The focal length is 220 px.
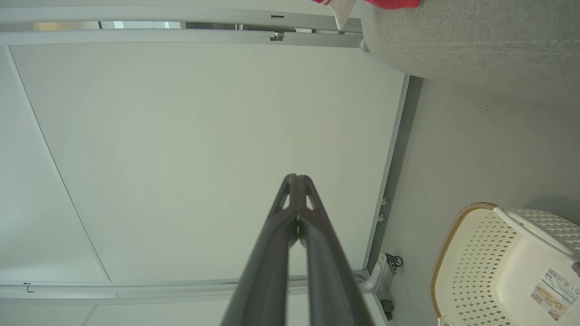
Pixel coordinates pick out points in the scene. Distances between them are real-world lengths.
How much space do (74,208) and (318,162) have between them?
93.0cm

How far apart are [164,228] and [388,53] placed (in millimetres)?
944

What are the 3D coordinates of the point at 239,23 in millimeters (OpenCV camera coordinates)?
(-142, -390, 613)

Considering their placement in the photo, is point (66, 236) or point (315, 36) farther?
point (66, 236)

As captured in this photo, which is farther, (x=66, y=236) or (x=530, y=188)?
(x=66, y=236)

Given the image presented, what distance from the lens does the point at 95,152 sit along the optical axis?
2.375ft

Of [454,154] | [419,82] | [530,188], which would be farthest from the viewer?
[419,82]

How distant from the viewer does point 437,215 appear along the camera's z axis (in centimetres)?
65.9

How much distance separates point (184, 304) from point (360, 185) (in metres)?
0.853

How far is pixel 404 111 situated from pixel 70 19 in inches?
41.43

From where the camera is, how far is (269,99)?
69.9 cm

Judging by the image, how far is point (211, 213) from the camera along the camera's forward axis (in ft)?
2.806

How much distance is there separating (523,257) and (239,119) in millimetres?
762

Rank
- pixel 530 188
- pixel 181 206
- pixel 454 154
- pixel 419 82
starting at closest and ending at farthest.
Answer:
pixel 530 188 < pixel 454 154 < pixel 419 82 < pixel 181 206

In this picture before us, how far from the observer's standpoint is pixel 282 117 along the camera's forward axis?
72.4cm

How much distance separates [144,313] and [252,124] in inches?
34.03

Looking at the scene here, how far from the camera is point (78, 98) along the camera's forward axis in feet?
2.139

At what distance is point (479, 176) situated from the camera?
0.521 meters

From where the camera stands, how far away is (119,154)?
0.732 meters

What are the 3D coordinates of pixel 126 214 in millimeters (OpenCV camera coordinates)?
(-626, 199, 831)

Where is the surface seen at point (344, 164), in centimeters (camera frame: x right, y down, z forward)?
(19.7, 0.6, 80.8)

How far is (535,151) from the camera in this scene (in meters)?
0.396

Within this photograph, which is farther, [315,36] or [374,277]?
[374,277]
